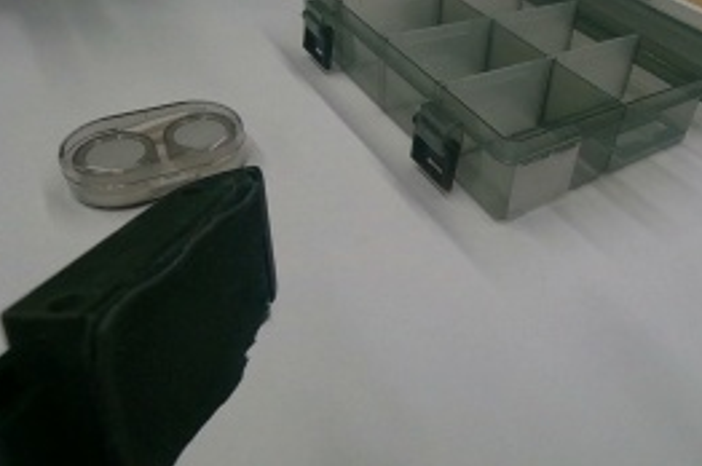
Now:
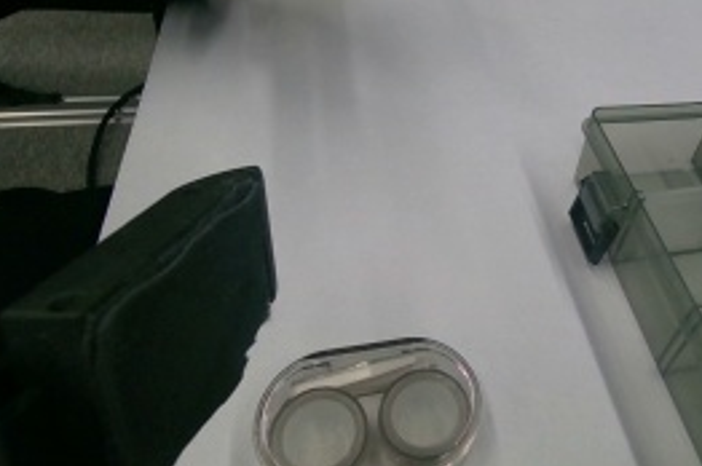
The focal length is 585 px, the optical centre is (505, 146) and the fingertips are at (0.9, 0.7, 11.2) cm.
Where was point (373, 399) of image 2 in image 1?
[157, 132]
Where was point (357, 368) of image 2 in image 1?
[140, 120]
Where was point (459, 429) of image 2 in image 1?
[228, 136]
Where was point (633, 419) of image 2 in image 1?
[367, 134]
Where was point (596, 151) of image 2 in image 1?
out of view
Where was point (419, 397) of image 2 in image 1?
[194, 128]
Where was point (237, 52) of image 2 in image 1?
out of view
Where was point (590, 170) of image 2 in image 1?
[306, 3]
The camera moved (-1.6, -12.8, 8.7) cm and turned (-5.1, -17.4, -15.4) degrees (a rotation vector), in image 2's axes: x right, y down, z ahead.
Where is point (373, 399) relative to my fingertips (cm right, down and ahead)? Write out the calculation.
Same point in image 1: (157, 132)
Lens distortion: small
Without the rotation = (157, 132) rotated by (5.1, 17.4, 15.4) degrees = (382, 24)
Parallax in y = 24 - 399 = -375 px
Pixels from centre = 24 - 146 = -122 px
Depth = (focal length * move down - pixels from centre * move ahead) / parallax = (585 * (-12.8) - (-122) * 8.7) / (-375) = (-7488 - (-1061.4)) / (-375) = -6426.6 / (-375) = 17.1 cm
Right of the camera = (x - centre x) * depth / focal length = (373 - 505) * 17.1 / 585 = -3.9 cm
Down from the camera = (y - centre y) * depth / focal length = (399 - 146) * 17.1 / 585 = 7.4 cm
Offset = (right, down, depth) - fingertips = (-3.9, 7.4, 17.1) - (0.9, 0.7, 11.2) = (-4.8, 6.7, 5.9) cm
Between the fingers? no
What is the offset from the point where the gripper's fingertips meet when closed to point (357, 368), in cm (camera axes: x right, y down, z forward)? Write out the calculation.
Same point in image 1: (140, 120)
Lens distortion: small
Without the rotation = (140, 120) rotated by (5.1, 17.4, 15.4) degrees = (372, 10)
Parallax in y = 10 - 368 = -358 px
Pixels from centre = 10 - 146 = -136 px
Depth = (focal length * move down - pixels from centre * move ahead) / parallax = (585 * (-12.8) - (-136) * 8.7) / (-358) = (-7488 - (-1183.2)) / (-358) = -6304.8 / (-358) = 17.6 cm
Right of the camera = (x - centre x) * depth / focal length = (357 - 505) * 17.6 / 585 = -4.5 cm
Down from the camera = (y - centre y) * depth / focal length = (368 - 146) * 17.6 / 585 = 6.7 cm
Offset = (right, down, depth) - fingertips = (-4.5, 6.7, 17.6) - (0.9, 0.7, 11.2) = (-5.4, 6.0, 6.4) cm
Between the fingers? no
